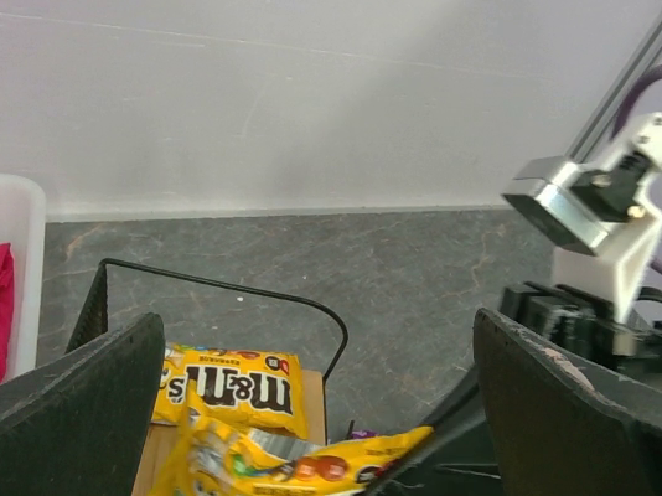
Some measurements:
### please estimate depth for the yellow glossy candy bag at 265,484
Use inches. Number only.
9.2

### How far do I need to slide sideways to line up with the yellow glossy candy bag at 265,484 in inches? Number only. Positive means right.
-0.9

